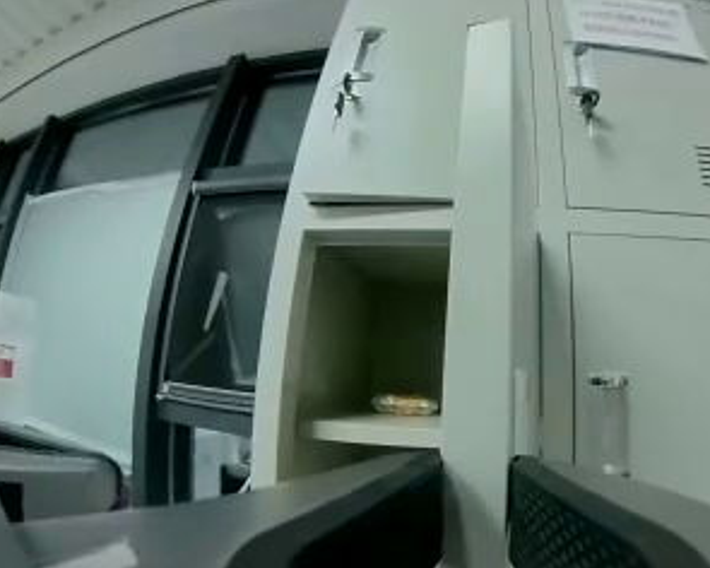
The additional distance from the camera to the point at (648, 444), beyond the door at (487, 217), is 0.14 m.
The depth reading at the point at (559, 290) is 0.31 m.
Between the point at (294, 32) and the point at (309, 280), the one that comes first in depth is the point at (309, 280).
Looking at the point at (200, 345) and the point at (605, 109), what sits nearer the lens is the point at (605, 109).
